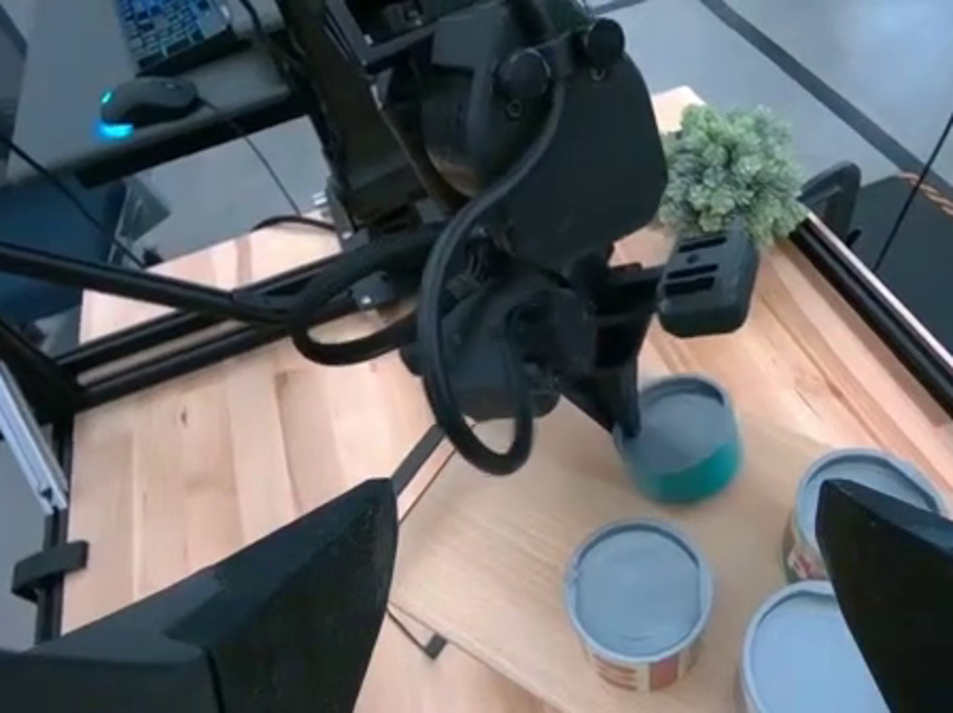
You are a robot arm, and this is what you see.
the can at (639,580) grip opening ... 2.4 inches
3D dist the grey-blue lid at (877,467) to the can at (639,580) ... 4.9 inches
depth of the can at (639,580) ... 12.1 inches
